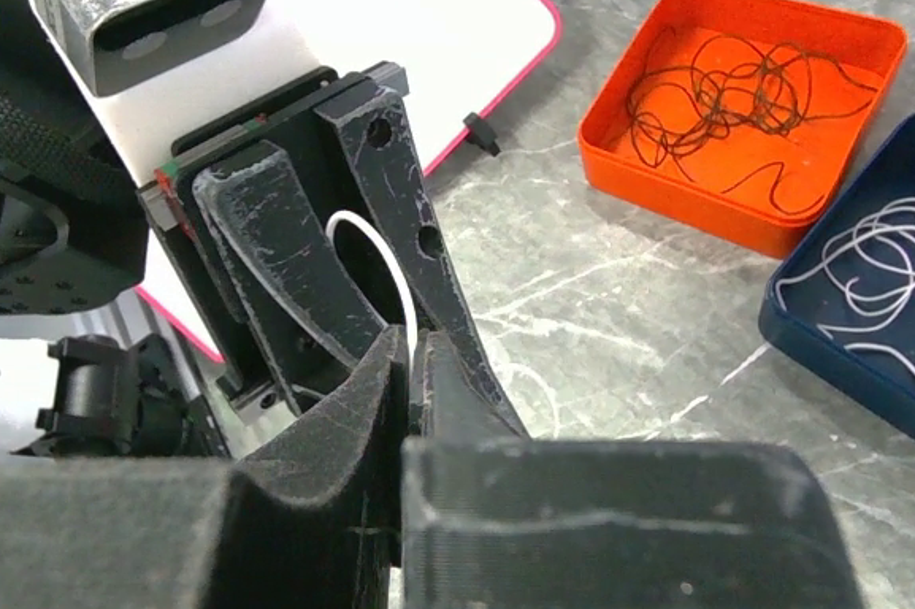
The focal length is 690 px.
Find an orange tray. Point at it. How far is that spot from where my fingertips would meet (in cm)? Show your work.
Where the fingertips would meet: at (418, 345), depth ≈ 14.9 cm
Orange tray: at (742, 56), depth ≈ 58.1 cm
Ahead = object depth - fingertip depth = 58.1 - 14.9 = 43.2 cm
Right of the fingertips ≈ 25.8 cm
Down from the fingertips ≈ -19.0 cm
Straight-line distance = sqrt(ahead^2 + right^2 + down^2) = sqrt(43.2^2 + 25.8^2 + (-19.0)^2) = 53.8 cm
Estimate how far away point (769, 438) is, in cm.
45.2
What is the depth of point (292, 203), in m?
0.165
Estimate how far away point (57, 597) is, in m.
0.030
